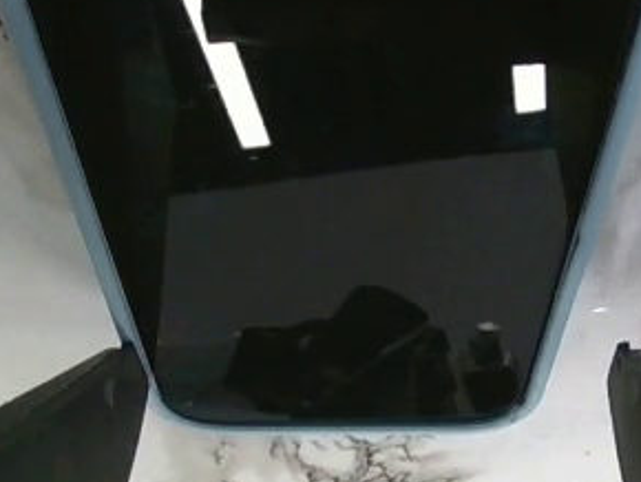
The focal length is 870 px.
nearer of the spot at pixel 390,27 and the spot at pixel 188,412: spot at pixel 390,27
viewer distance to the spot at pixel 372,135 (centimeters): 11.2
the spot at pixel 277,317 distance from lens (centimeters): 14.3
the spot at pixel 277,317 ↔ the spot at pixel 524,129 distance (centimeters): 5.4
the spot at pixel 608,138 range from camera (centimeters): 11.0
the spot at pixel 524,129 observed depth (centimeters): 11.0
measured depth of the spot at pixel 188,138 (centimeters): 11.4
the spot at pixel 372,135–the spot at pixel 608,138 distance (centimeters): 3.1
